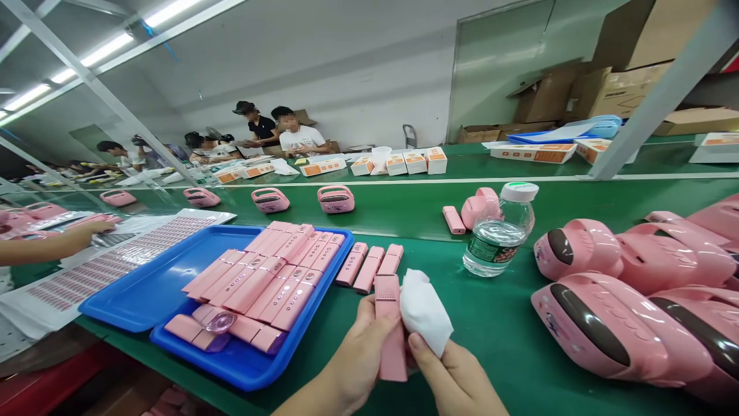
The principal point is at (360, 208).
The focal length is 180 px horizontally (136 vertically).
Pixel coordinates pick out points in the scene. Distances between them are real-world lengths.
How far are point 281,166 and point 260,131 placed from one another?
4.694 ft

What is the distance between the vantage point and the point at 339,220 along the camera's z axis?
0.637m

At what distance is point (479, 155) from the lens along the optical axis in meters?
0.969

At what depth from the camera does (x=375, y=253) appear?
0.388 metres

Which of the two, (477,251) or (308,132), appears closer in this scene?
(477,251)

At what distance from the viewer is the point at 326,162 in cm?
107.3

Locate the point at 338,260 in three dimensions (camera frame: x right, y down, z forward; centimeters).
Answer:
(-4.5, 14.1, 37.3)

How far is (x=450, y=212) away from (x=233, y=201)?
1390 millimetres

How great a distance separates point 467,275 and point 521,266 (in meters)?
0.106

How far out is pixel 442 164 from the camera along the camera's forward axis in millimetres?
774

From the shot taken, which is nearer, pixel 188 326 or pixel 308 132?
pixel 188 326

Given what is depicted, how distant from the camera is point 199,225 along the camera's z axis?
66.9 cm

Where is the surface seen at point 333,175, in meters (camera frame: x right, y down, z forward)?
(-0.163, -0.266, 1.104)

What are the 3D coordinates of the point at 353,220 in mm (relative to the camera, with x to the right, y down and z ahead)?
(-22, 55, 639)

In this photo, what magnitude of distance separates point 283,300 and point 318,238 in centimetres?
17.2

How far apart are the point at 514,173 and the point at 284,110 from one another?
5.913ft

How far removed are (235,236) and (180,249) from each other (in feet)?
0.471

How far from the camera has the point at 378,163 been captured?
3.093ft

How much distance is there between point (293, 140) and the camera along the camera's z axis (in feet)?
5.756

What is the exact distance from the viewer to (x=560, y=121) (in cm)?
196.7
